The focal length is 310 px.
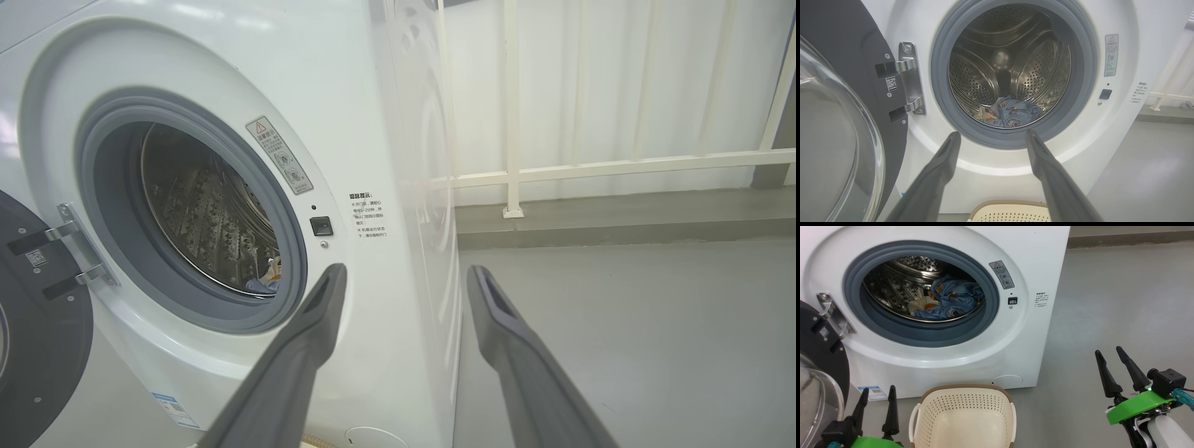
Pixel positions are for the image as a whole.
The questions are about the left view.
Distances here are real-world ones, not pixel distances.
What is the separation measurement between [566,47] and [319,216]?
937 mm

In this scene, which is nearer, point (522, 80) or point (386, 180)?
point (386, 180)

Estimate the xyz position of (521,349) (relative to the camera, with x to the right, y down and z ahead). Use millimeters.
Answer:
(28, 29, 68)

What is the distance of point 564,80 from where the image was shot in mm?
894

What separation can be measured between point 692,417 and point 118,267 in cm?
93.1

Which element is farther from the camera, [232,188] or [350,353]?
[232,188]

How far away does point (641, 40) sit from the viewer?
2.652 feet

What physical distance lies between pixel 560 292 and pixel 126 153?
93.1 cm

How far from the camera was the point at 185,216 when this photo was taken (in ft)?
1.947

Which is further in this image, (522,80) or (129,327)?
(522,80)

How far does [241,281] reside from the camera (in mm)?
565

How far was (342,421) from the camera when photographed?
44.1 centimetres

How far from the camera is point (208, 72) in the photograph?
26.8 centimetres

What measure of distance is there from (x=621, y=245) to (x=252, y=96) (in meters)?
1.057

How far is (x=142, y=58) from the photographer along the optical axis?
0.276 m

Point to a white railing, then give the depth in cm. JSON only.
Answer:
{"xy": [510, 125], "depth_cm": 93.8}

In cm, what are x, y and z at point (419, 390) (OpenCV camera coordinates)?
(2.9, 20.7, 37.3)

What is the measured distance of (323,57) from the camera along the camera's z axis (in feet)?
0.755
